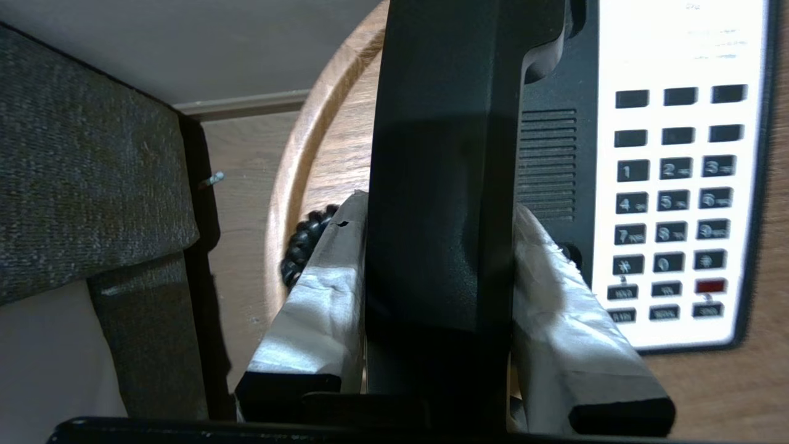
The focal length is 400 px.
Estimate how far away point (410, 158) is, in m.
0.108
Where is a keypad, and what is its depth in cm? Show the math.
Location: (675, 165)
Edges: (660, 169), (691, 167)
Span in the image = sqrt((691 - 660)**2 + (169 - 167)**2) = 31 px
Physical span ~ 1.4 cm
Distance = focal length * physical span / span in the image = 400 * 1.4 / 31 = 18.1 cm
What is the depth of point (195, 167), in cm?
78.2
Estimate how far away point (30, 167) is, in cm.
37.7
